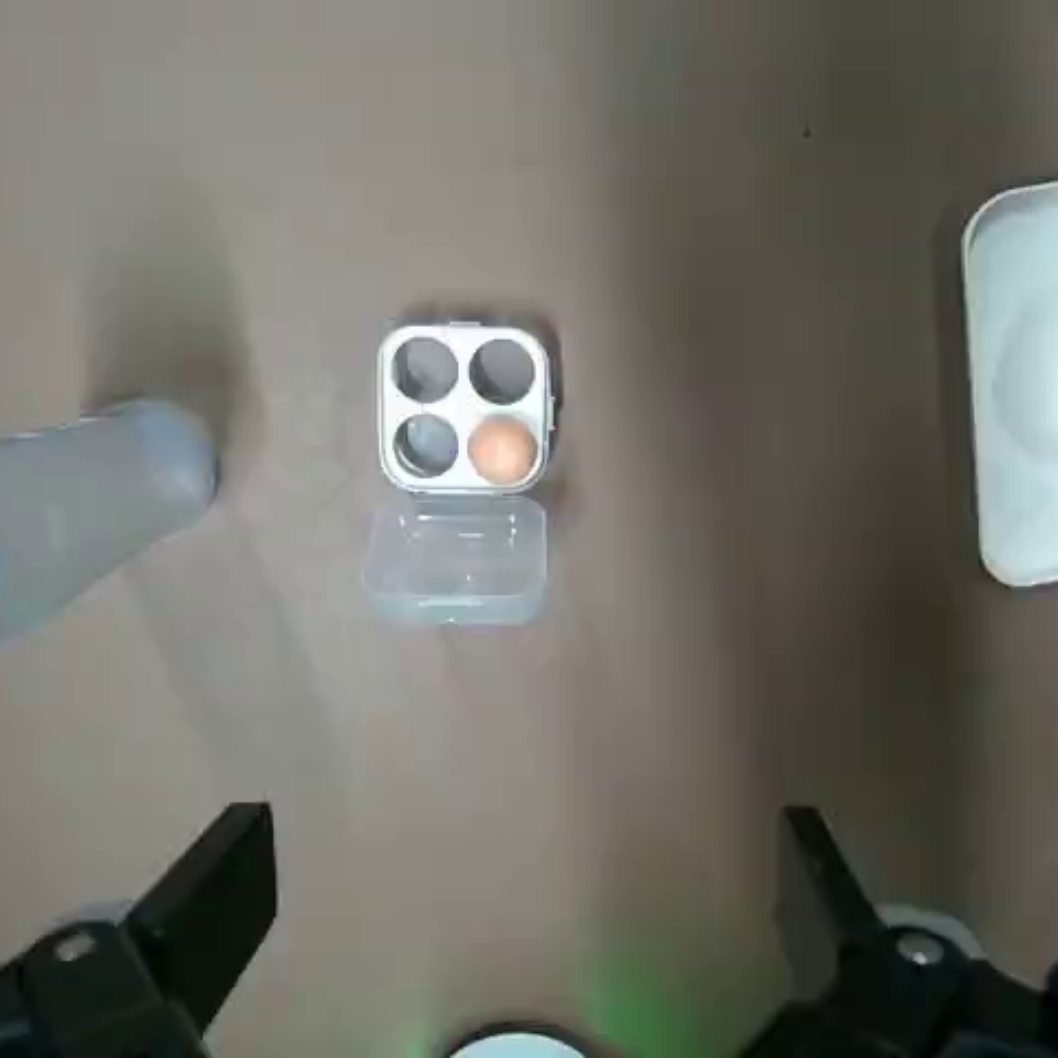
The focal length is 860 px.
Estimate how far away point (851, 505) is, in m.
0.587
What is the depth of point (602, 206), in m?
0.530
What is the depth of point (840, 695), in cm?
62.1
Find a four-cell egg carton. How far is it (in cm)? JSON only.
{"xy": [457, 556], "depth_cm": 50.7}
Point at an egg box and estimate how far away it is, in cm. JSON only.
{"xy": [452, 380], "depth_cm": 53.5}
